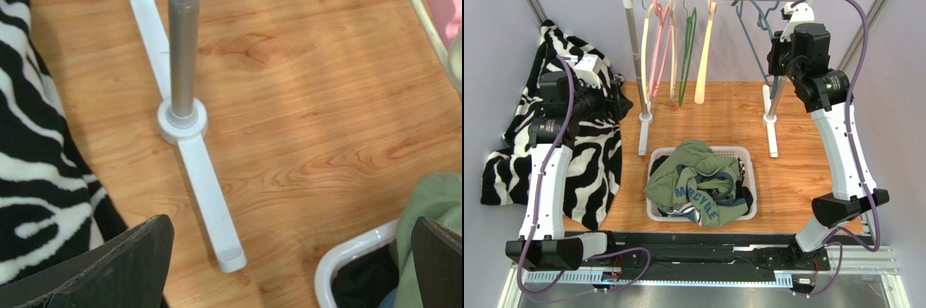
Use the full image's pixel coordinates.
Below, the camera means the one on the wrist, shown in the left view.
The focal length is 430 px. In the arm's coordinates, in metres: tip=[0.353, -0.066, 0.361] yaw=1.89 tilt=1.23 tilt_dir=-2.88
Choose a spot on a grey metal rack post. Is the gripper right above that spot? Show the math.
Grey metal rack post: pixel (181, 23)
Where the gripper would land: (244, 299)
Error right in the picture ≈ -0.066 m
Error up in the picture ≈ 0.185 m
Picture right, in the arm's axes = (cos(yaw), sin(yaw)) = (cos(1.89), sin(1.89)) = (-0.314, 0.949)
Picture up, in the arm's axes = (-sin(yaw), cos(yaw)) = (-0.949, -0.314)
Move = error right * picture right + error up * picture up = -0.066 * (-0.314, 0.949) + 0.185 * (-0.949, -0.314) = (-0.155, -0.121) m
Target = tip + move = (0.353, -0.066) + (-0.155, -0.121) = (0.198, -0.187) m
Distance to move = sqrt((-0.155)^2 + (-0.121)^2) = 0.197 m
Lined up (within 0.02 m)? 0.197 >= 0.02, so no
